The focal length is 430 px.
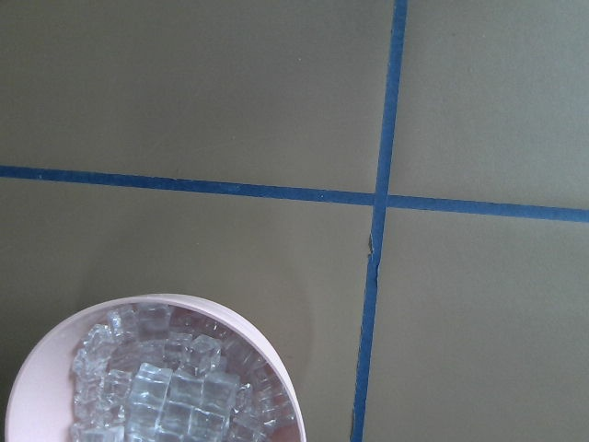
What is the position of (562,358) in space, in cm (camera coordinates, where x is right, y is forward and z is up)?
(22.0, 35.0, -11.5)

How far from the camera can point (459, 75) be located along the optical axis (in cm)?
33.3

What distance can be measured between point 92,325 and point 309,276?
0.17m

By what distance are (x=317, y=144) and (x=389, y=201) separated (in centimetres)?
7.5

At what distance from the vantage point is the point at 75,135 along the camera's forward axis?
0.36 meters

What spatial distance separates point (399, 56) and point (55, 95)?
0.937ft

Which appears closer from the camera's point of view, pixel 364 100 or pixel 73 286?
pixel 364 100

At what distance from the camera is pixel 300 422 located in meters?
0.27

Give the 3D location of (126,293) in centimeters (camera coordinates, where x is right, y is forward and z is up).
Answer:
(-14.7, 36.9, -6.4)

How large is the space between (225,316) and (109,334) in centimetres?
10.3

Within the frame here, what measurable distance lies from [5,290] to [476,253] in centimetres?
40.8

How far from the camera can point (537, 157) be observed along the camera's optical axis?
0.34 meters

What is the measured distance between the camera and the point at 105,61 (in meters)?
0.35

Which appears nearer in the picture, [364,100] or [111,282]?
[364,100]

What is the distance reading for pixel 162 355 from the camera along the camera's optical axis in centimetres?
31.5

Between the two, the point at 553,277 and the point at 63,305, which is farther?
the point at 63,305

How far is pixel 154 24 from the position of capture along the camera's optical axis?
1.136ft

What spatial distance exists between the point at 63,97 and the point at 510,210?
14.96 inches

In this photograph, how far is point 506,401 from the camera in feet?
1.17

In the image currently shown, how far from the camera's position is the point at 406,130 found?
340 mm

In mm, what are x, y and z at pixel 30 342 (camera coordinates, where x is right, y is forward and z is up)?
(-237, 380, -110)
